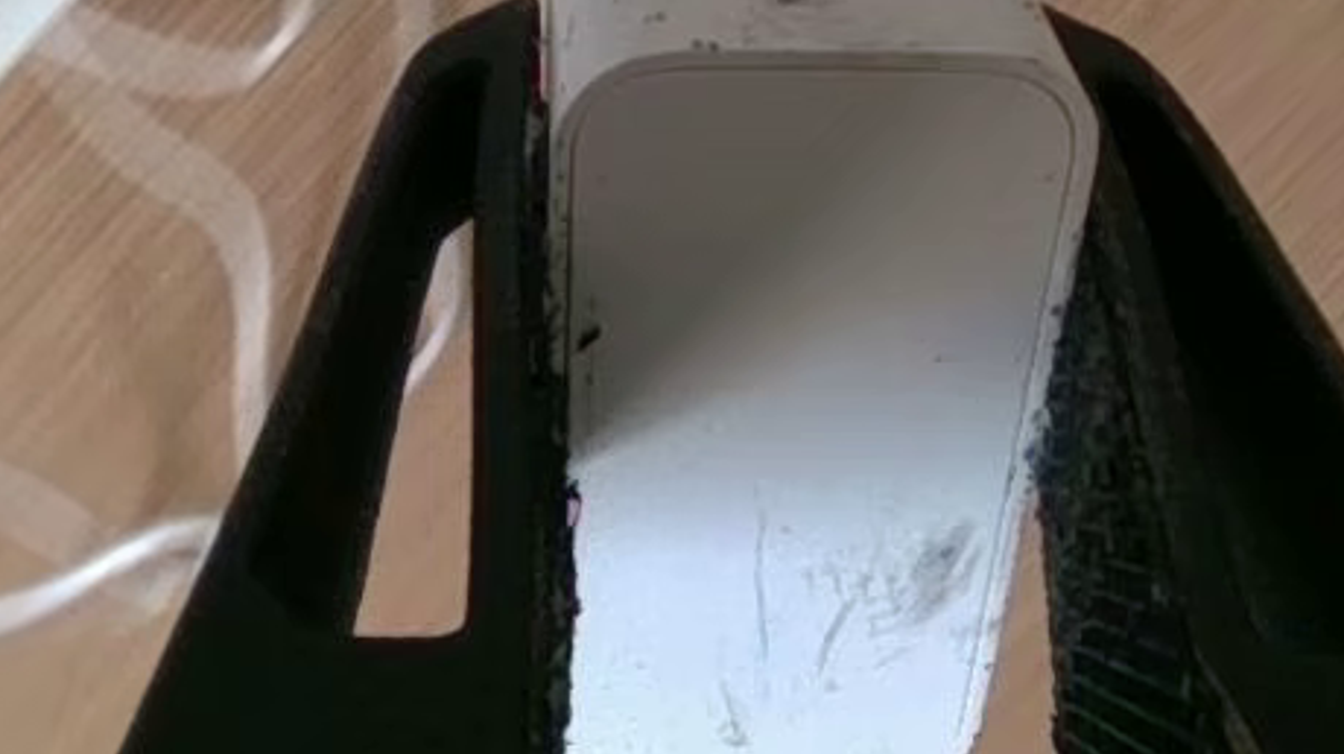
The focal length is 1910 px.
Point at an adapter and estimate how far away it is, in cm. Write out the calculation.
Pixel: (804, 308)
Endpoints: (557, 279), (1074, 264)
Size in pixels = √((1074 - 557)² + (279 - 264)²) = 517 px
True size ≈ 2.9 cm
Depth = focal length × true size / size in pixels = 1910 × 2.9 / 517 = 10.7 cm
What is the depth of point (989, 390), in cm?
11.0
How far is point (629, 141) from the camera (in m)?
0.101
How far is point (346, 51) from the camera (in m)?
0.359
